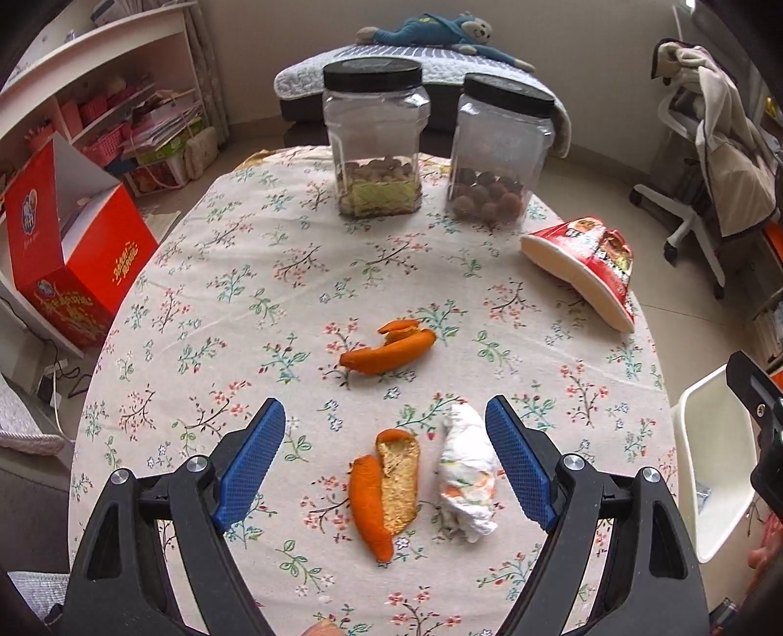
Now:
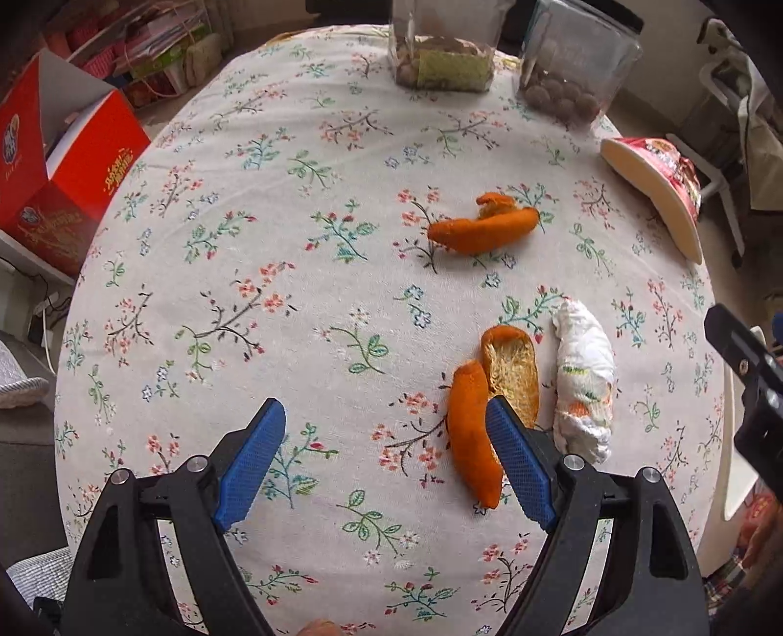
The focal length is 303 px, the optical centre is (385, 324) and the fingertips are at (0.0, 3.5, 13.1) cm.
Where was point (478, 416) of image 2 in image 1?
[373, 493]
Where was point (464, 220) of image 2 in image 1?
[366, 350]
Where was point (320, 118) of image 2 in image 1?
[274, 257]
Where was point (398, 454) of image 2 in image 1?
[317, 517]
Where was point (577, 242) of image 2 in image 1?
[479, 348]
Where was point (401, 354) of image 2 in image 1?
[320, 449]
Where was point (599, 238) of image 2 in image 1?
[506, 339]
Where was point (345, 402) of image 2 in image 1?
[282, 480]
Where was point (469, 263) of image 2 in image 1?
[375, 381]
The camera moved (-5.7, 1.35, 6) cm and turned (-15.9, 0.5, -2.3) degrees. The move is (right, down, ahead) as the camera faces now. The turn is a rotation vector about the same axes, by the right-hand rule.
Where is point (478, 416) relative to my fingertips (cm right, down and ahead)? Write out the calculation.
Match in image 1: (373, 493)
Lens distortion: too large to triangulate
Depth by eye ≈ 12.8 cm
Right of the camera ≈ 4.2 cm
Down from the camera ≈ 4.2 cm
Offset = (right, down, depth) - fingertips = (4.2, 4.2, 12.8) - (0.0, 3.5, 13.1) = (4.2, 0.7, -0.3) cm
Is that point where the fingertips would close? maybe
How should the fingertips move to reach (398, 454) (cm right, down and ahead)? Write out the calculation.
Match in image 1: (317, 517)
Lens distortion: too large to triangulate
Depth by eye ≈ 13.6 cm
Right of the camera ≈ 0.6 cm
Down from the camera ≈ 6.3 cm
Offset = (right, down, depth) - fingertips = (0.6, 6.3, 13.6) - (0.0, 3.5, 13.1) = (0.6, 2.8, 0.5) cm
Is that point where the fingertips would close? no
